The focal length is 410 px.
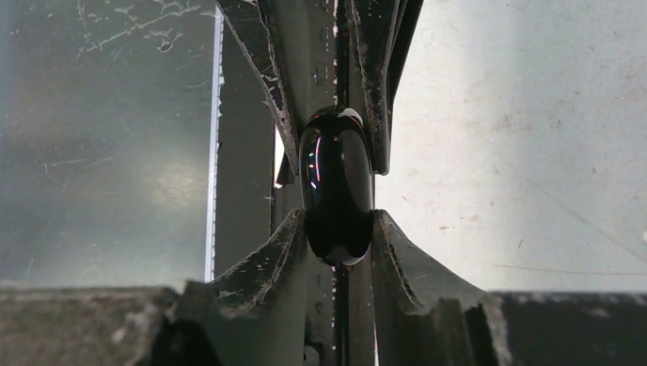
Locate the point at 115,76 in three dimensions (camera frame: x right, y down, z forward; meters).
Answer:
(-0.227, -0.116, 0.447)

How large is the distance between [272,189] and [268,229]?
0.117ft

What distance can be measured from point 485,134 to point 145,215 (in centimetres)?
33.4

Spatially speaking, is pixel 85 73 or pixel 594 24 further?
pixel 85 73

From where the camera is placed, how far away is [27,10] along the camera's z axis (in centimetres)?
50.4

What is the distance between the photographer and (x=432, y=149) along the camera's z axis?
13.03 inches

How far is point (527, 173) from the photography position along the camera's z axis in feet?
1.00

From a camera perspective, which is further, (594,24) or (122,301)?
(594,24)

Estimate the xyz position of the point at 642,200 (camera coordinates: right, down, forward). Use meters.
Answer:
(0.230, 0.013, 0.278)

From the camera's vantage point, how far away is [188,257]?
398 mm

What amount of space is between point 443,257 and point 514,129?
116 millimetres

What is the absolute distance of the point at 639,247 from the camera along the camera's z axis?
0.910 feet

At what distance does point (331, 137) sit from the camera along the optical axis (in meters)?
0.13

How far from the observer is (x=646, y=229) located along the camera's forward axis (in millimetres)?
277

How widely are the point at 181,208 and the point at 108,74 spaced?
0.18 m

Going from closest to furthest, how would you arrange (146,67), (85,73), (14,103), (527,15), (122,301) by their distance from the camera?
(122,301)
(527,15)
(146,67)
(85,73)
(14,103)

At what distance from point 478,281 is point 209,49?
12.99 inches

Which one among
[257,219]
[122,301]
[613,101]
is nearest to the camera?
[122,301]

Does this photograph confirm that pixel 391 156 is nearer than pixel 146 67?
Yes

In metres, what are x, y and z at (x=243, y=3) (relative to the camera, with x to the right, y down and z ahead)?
(-0.022, -0.050, 0.112)

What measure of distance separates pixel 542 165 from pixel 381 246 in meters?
0.25

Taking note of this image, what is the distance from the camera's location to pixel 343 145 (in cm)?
12.5

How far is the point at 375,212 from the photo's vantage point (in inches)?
5.35
